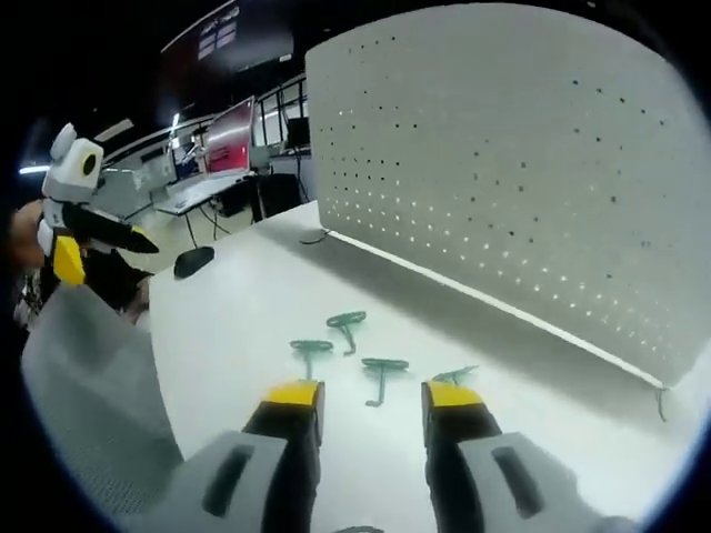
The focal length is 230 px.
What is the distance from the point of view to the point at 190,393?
0.170 meters

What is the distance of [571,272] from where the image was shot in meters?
0.182

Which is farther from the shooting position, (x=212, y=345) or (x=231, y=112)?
(x=231, y=112)

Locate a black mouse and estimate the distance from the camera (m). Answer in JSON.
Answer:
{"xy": [194, 261], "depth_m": 0.373}

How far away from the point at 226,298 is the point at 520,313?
411 millimetres

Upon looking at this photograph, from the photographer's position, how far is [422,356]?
0.220 m

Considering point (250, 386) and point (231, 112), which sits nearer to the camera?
point (250, 386)

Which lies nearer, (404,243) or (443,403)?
(443,403)

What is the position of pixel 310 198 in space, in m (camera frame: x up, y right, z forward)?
(0.815, -0.642, 2.420)

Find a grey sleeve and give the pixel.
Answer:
(94,389)

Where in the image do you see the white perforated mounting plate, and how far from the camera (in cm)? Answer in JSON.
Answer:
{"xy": [511, 167], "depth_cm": 18.7}

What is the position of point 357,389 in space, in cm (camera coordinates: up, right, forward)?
(-10.5, -1.1, 19.3)

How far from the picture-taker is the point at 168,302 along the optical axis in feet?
0.958

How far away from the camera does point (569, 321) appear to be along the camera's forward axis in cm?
20.0

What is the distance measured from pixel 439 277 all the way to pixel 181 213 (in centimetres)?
58.6

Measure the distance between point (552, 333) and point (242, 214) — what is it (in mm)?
3561

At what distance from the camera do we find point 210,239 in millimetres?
2323

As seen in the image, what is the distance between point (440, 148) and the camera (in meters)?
0.230

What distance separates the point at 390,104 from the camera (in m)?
0.239

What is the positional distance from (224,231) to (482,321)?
10.006ft
